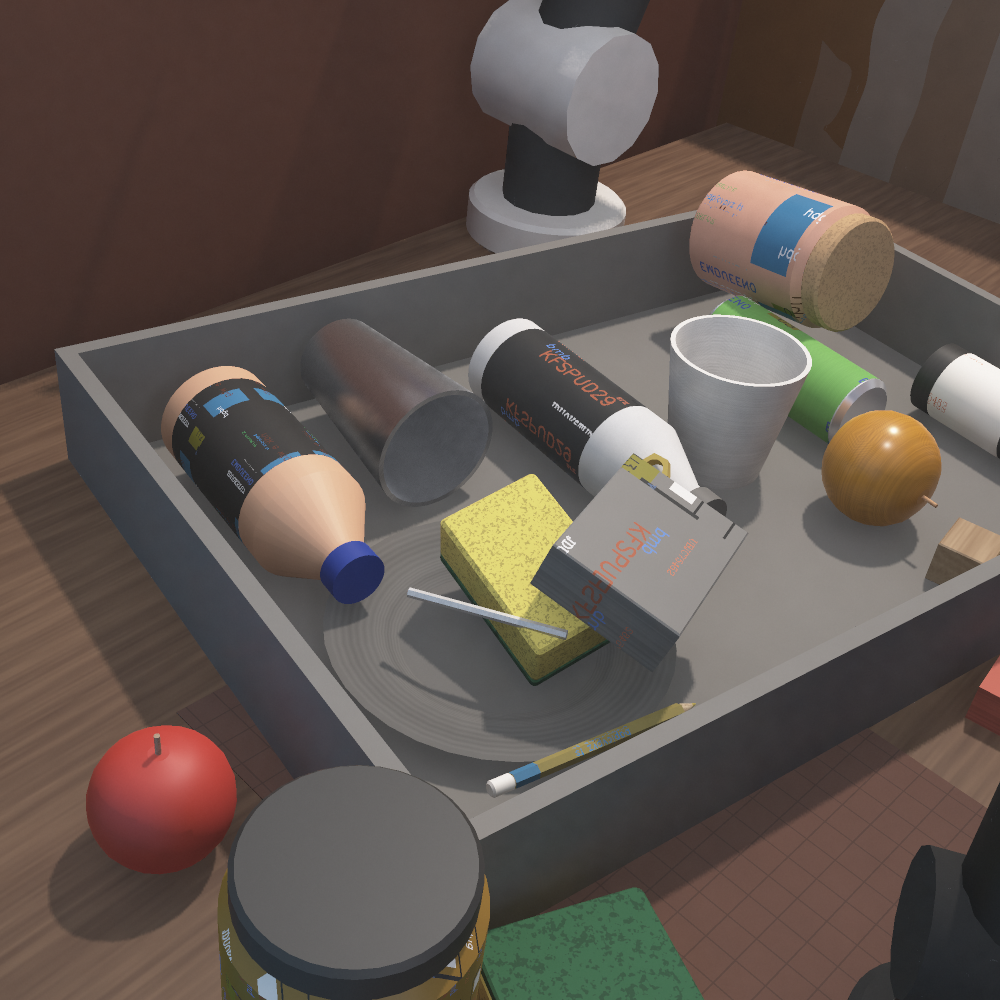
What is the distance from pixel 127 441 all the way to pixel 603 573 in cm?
25.4

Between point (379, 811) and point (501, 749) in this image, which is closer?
point (379, 811)

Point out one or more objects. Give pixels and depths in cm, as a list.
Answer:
- bottle (573, 409): 73.6 cm
- cup (382, 398): 69.9 cm

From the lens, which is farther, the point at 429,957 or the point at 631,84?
the point at 631,84

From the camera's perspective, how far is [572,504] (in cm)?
75.0

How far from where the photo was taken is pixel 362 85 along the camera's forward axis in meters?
0.944

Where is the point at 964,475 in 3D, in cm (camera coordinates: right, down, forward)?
(30.8, -1.6, 82.1)

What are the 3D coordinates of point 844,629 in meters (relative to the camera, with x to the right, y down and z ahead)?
(0.190, 0.071, 0.683)

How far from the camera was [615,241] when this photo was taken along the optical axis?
2.955 ft

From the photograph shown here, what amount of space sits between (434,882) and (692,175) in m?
0.956

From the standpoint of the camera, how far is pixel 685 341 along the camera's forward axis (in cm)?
77.8

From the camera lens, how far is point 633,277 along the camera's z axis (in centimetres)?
93.4

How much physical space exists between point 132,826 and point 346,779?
0.122 m

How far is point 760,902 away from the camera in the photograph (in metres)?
0.535

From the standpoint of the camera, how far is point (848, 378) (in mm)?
804

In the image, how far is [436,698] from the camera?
0.601 m

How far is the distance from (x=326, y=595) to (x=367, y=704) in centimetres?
9.6
